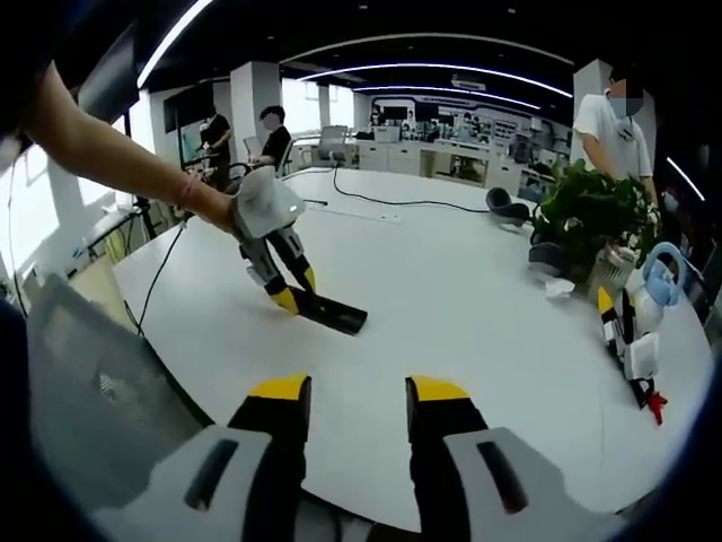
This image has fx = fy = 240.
Find the distance between the table located at (485, 305) and the camera.
Approximately 34.9 centimetres.

How much farther than the surface at (443, 437) is the surface at (451, 305) from the camera?
Approximately 29.1 centimetres.

need distance the surface at (254, 232) to the table located at (485, 305)
Approximately 35.8 centimetres.

What's the range from the camera to the surface at (446, 185)?
Approximately 96.2 centimetres.

Is the surface at (247, 113) nearer the camera than the surface at (254, 232), or is it the reverse?
The surface at (254, 232).

More than 4 centimetres between the camera and the surface at (434, 399)? (yes/no)
Yes.

what is distance between the surface at (451, 305) and the surface at (247, 113)
Approximately 482.1 centimetres.

